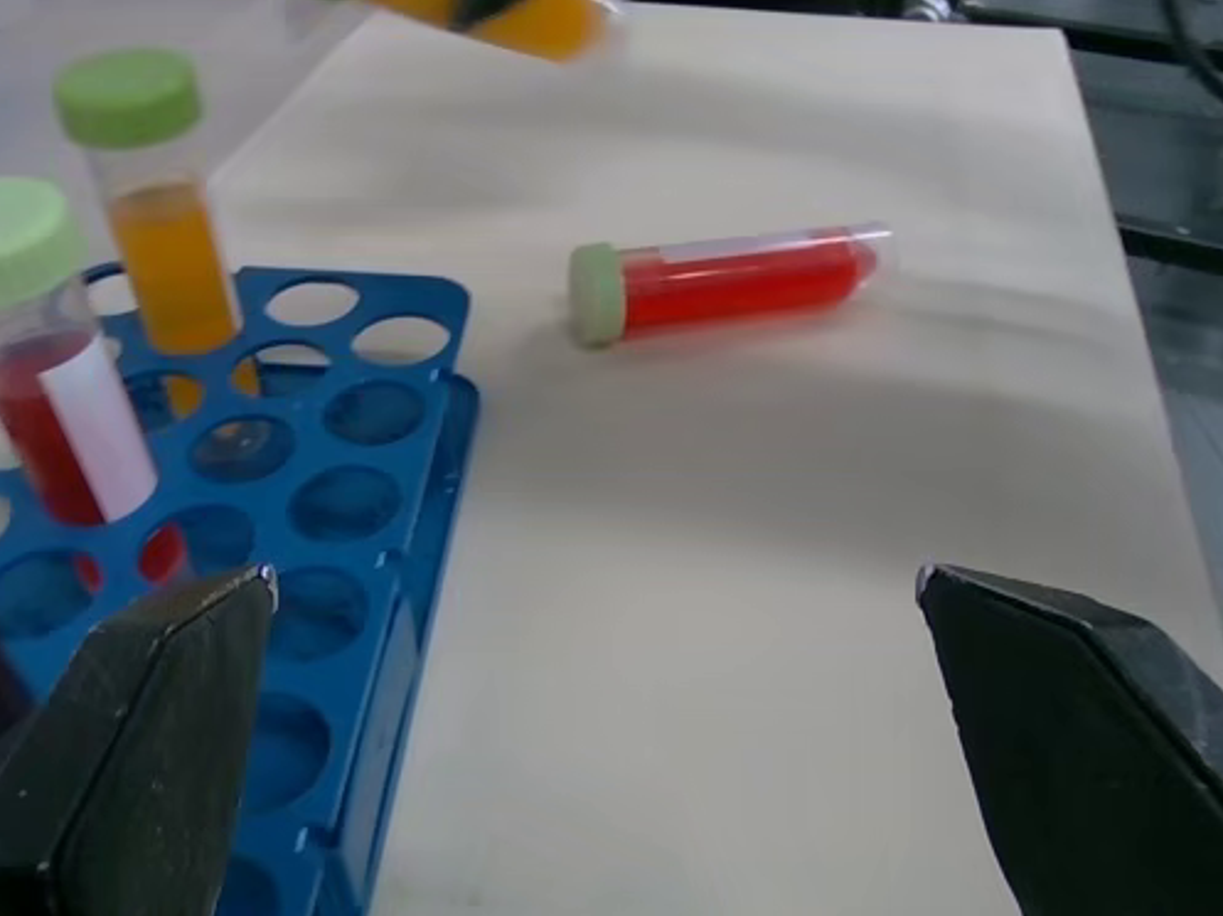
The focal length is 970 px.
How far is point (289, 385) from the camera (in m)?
0.292
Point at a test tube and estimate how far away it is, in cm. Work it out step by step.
Position in the image: (628, 291)
Endpoints: (572, 296), (872, 274)
Size in pixels = sqrt((872 - 572)**2 + (296 - 274)**2) = 301 px
Real size ~ 11.2 cm
Distance from the camera = focal length * real size / size in pixels = 970 * 11.2 / 301 = 36.1 cm
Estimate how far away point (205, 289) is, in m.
0.275
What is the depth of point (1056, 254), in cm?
38.9
